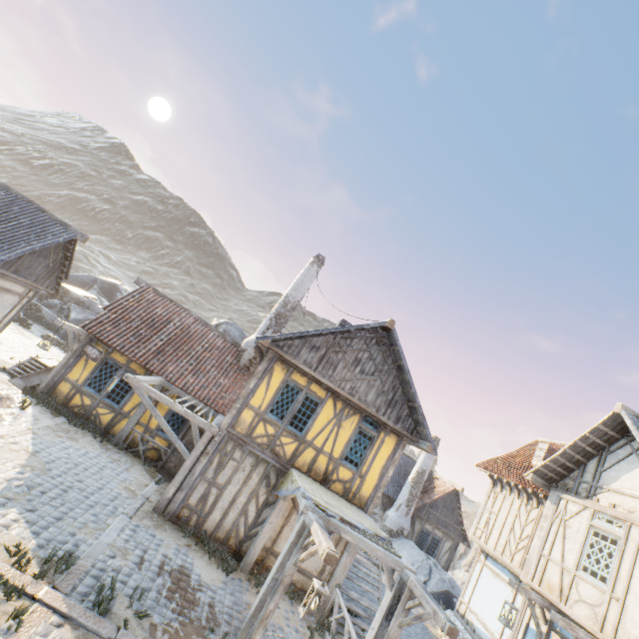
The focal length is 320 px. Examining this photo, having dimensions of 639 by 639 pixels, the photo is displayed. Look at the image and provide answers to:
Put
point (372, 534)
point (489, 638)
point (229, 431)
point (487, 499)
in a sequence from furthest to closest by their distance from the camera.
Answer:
point (487, 499)
point (489, 638)
point (229, 431)
point (372, 534)

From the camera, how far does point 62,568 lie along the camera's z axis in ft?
19.4

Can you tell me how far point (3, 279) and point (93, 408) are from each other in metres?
6.53

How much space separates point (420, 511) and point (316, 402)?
1606 cm

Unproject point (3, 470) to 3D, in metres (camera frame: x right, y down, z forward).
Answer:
(-7.39, 3.54, 7.47)

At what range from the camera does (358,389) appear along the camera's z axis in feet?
36.4

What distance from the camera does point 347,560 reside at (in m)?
9.98

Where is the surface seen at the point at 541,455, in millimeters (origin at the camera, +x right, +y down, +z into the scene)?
(10001, 6135, 14383)

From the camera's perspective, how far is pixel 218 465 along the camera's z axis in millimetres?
10070

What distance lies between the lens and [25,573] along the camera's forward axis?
5531mm

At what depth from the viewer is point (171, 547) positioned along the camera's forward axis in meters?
8.48

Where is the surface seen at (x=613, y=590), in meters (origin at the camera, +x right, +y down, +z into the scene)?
(7.39, 6.81, 8.03)

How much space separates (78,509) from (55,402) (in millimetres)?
5762

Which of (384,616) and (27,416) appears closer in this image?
(384,616)

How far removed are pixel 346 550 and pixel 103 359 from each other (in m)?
11.3

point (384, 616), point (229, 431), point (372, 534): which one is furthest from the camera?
point (229, 431)

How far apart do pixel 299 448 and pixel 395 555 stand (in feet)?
13.1

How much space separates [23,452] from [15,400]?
338cm

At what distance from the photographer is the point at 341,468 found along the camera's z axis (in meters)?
10.8

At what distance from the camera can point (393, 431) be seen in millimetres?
11352

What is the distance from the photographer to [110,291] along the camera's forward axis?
112ft

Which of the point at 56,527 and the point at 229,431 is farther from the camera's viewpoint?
the point at 229,431

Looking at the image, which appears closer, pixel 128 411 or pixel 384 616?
pixel 384 616
